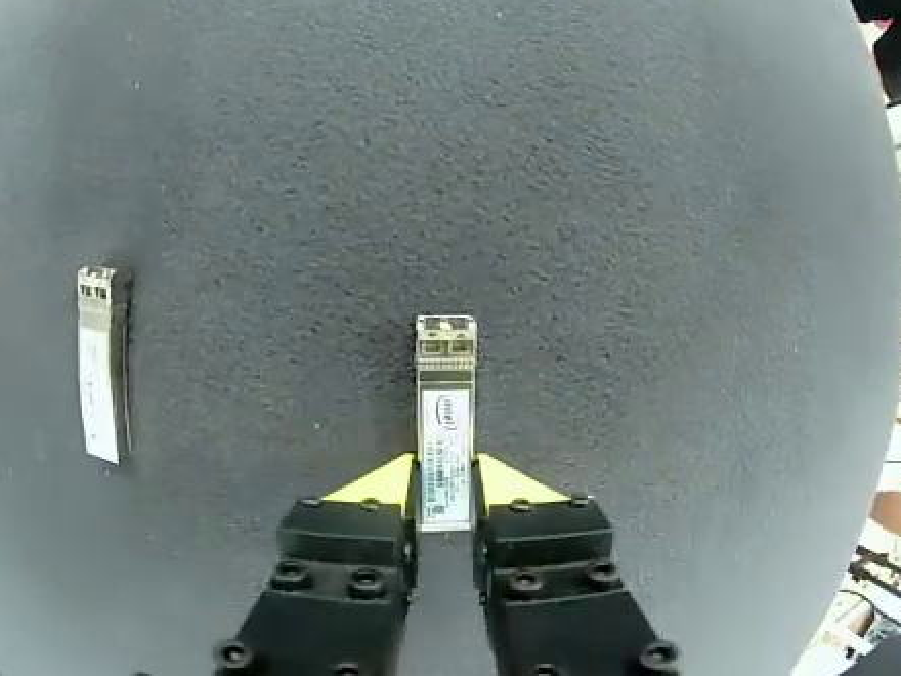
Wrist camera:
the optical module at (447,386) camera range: 10.1 cm.
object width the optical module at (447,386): 1.4 cm.
